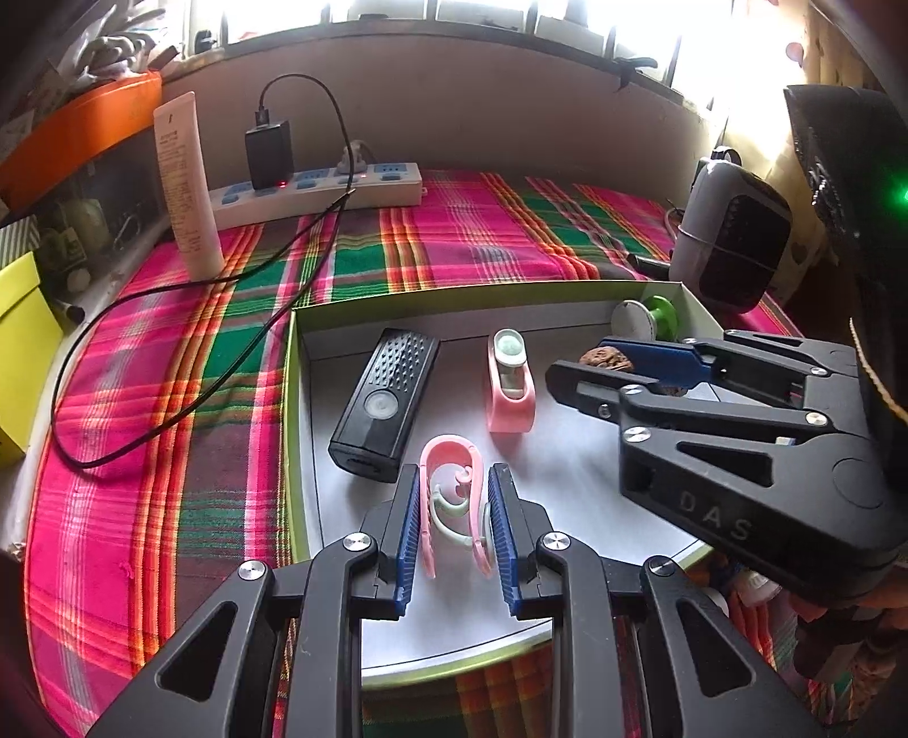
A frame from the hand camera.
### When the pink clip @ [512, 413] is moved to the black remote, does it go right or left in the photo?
left

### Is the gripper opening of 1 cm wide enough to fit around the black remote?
no

